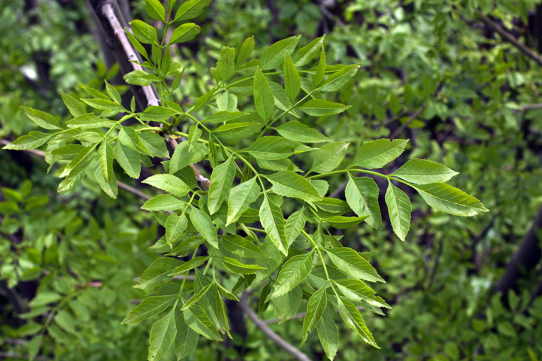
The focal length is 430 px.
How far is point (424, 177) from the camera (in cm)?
34.4
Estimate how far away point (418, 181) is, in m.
0.344
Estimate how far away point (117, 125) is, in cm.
35.0
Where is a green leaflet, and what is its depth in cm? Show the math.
Position in the image: (450, 199)
Endpoints: (412, 186), (486, 211)
Span in pixels = sqrt((486 - 412)**2 + (211 - 186)**2) = 78 px
Real span ~ 6.0 cm
Distance = focal length * real span / span in pixels = 430 * 6.0 / 78 = 33.1 cm
